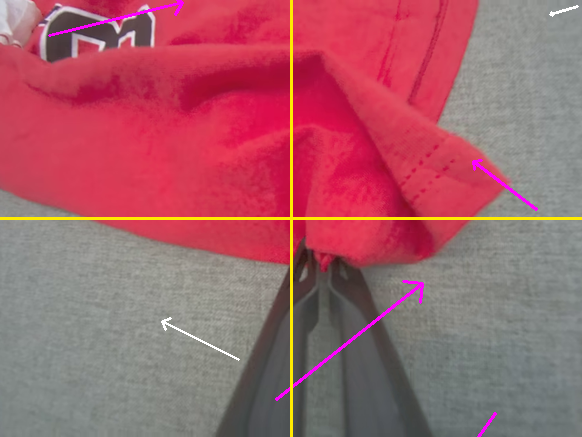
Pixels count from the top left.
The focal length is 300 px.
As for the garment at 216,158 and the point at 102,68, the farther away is the point at 102,68.
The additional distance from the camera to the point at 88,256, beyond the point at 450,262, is 4.4 centimeters.
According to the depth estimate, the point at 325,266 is 8.6 centimeters from the camera.
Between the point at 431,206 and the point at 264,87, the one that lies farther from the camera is the point at 264,87.
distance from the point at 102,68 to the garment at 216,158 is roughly 7.5 centimeters
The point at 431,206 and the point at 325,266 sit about 3.4 centimeters from each other.
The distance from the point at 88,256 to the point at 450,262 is 14.2 centimeters.
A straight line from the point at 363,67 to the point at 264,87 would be 4.0 centimeters long.
